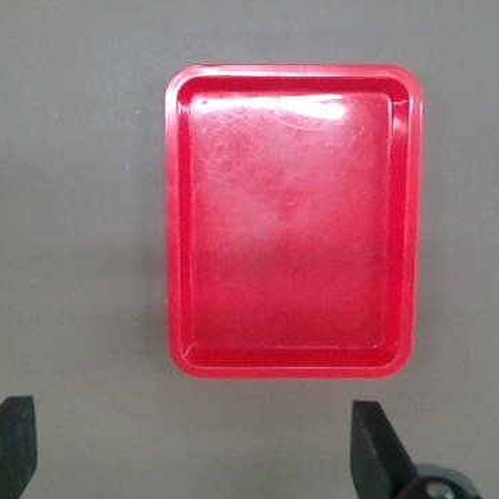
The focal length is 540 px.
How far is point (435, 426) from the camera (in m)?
0.62
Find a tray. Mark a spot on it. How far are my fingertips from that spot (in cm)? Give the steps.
Where the fingertips would meet: pixel (198, 412), depth ≈ 16.4 cm
Tray: pixel (293, 159), depth ≈ 58.2 cm
Forward = object depth - fingertip depth = 58.2 - 16.4 = 41.8 cm
Right of the fingertips ≈ 7.5 cm
Down from the fingertips ≈ -12.1 cm
Straight-line distance = √(forward² + right² + down²) = √(41.8² + 7.5² + (-12.1)²) = 44.2 cm
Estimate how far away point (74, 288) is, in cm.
60.1
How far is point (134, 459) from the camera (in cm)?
62.4
